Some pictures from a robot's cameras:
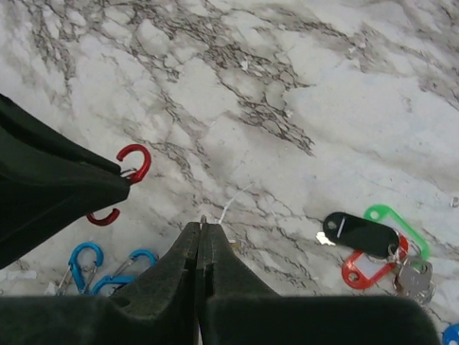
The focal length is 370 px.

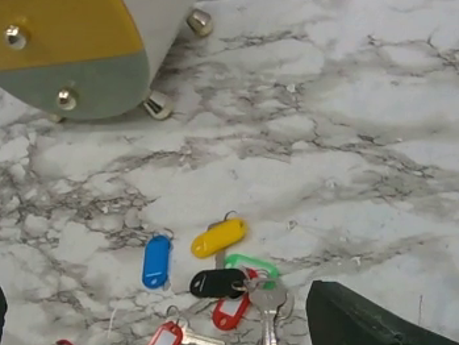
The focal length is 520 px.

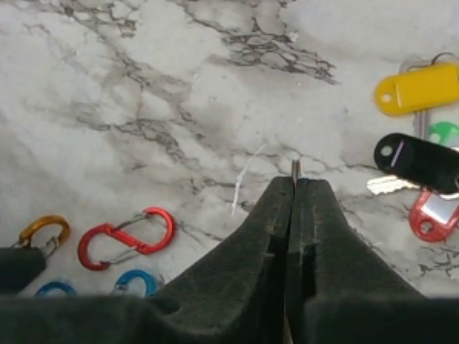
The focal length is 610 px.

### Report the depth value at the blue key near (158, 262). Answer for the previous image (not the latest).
Approximately 41.1 centimeters.

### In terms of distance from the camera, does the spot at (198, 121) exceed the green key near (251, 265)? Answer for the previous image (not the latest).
Yes.

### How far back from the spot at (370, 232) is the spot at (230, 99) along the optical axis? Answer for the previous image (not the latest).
Approximately 14.6 centimeters.

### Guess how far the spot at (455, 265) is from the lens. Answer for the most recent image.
Approximately 27.7 centimeters.

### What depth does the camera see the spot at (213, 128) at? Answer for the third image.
Approximately 32.8 centimeters.

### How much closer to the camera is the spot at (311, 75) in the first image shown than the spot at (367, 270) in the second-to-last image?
5.2 centimeters.

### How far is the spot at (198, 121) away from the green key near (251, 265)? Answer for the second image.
Approximately 18.2 centimeters.

